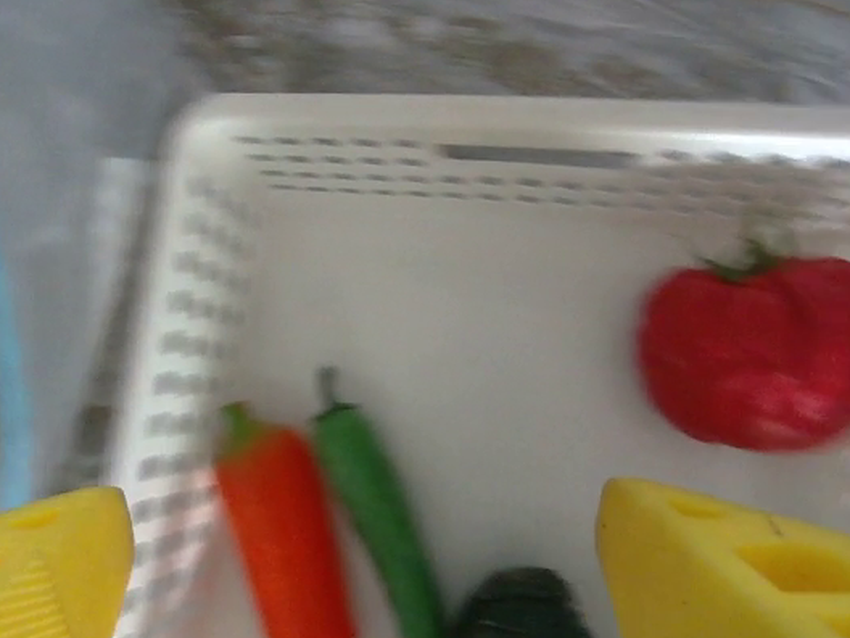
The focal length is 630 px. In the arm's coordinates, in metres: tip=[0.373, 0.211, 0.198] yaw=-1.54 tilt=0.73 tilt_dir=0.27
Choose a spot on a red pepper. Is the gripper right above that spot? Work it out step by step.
Red pepper: at (268, 476)
Spot straight below the gripper: (451, 467)
Error right in the image ~ -0.069 m
Error up in the image ~ -0.001 m
Image right, in the arm's axes = (cos(yaw), sin(yaw)) = (cos(-1.54), sin(-1.54)) = (0.031, -1.000)
Image up, in the arm's axes = (-sin(yaw), cos(yaw)) = (1.000, 0.031)
Move = error right * image right + error up * image up = -0.069 * (0.031, -1.000) + (-0.001) * (1.000, 0.031) = (-0.003, 0.069) m
Goal = tip + move = (0.373, 0.211) + (-0.003, 0.069) = (0.370, 0.280) m
Distance to move = sqrt((-0.003)**2 + 0.069**2) = 0.069 m
Lined up (within 0.02 m)? 0.069 >= 0.02, so no
